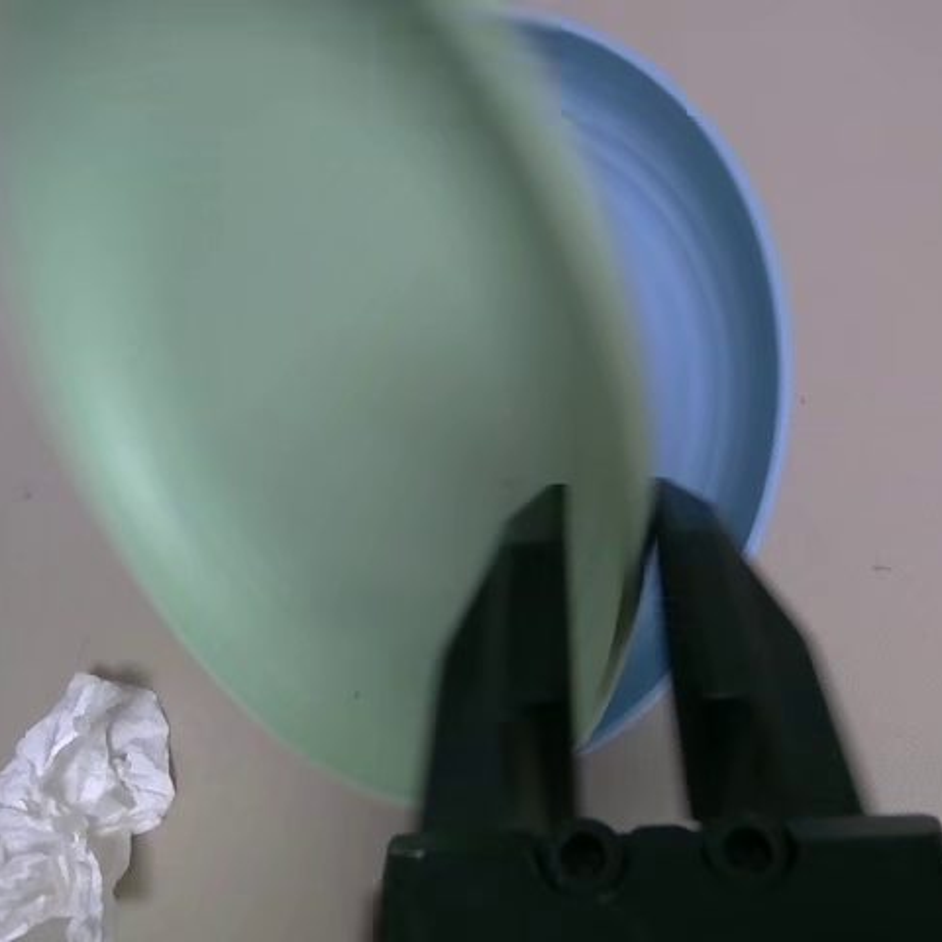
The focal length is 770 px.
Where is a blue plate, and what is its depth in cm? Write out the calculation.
Pixel: (689, 373)
Opposite edges: (617, 48), (766, 524)
Span in the image = √((766 - 617)² + (524 - 48)²) = 499 px
Physical span ≈ 12.6 cm
Depth = focal length · physical span / span in the image = 770 · 12.6 / 499 = 19.4 cm
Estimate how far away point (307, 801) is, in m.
0.22
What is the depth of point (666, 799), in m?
0.18
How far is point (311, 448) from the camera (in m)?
0.17
